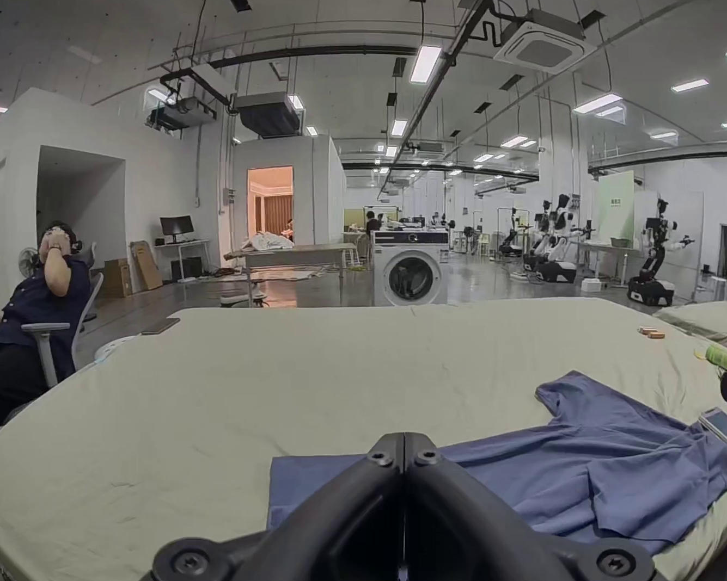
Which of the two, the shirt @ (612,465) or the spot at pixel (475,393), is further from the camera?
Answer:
It would be the spot at pixel (475,393).
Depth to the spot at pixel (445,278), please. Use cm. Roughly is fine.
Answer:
About 241 centimeters from the camera.
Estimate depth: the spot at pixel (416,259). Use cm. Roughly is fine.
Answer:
Somewhere near 239 centimeters.
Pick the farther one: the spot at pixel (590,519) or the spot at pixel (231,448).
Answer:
That would be the spot at pixel (231,448).
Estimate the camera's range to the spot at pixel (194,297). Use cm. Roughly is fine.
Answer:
It's roughly 429 centimeters from the lens.
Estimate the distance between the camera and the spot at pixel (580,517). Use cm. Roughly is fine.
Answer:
22 centimeters from the camera.
